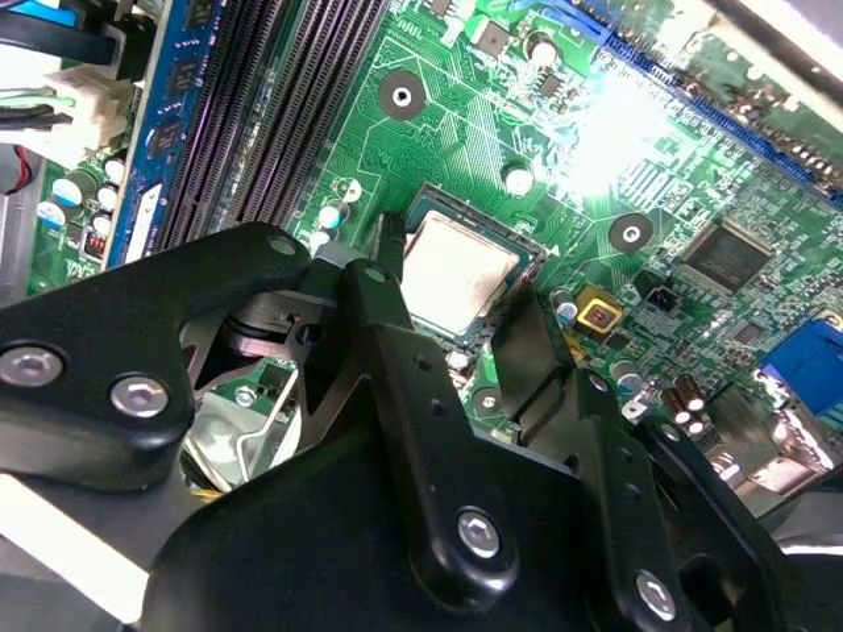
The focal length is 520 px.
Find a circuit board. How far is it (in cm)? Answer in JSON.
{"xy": [613, 148], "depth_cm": 13.9}
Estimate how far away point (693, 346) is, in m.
0.171
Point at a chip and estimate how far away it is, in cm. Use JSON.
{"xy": [725, 257], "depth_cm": 15.3}
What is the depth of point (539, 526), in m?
0.078
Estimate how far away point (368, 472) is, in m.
0.071
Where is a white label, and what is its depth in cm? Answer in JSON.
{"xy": [148, 204], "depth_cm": 13.0}
